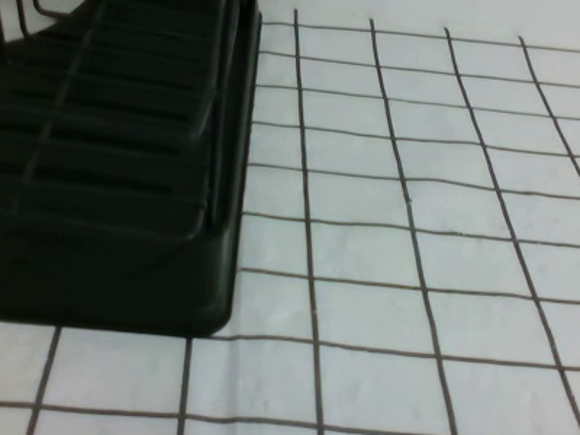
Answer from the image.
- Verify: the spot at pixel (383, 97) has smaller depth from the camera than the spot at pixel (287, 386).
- No
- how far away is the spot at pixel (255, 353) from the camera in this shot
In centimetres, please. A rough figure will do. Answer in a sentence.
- From the lens, the spot at pixel (255, 353) is about 35 centimeters away.
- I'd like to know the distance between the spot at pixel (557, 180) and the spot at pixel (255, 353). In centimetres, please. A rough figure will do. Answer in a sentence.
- A string stretched from the spot at pixel (557, 180) to the spot at pixel (255, 353) would measure 23 centimeters.
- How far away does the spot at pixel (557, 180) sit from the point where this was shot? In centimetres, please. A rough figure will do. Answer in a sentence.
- The spot at pixel (557, 180) appears at a camera distance of 49 centimeters.
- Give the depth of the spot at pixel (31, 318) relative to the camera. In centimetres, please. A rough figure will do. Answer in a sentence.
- The spot at pixel (31, 318) has a depth from the camera of 35 centimeters.
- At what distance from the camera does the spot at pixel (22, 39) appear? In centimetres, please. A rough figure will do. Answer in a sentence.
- From where the picture was taken, the spot at pixel (22, 39) is about 49 centimeters away.
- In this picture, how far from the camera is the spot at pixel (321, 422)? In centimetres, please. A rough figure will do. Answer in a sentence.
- The distance from the camera to the spot at pixel (321, 422) comes out to 33 centimeters.
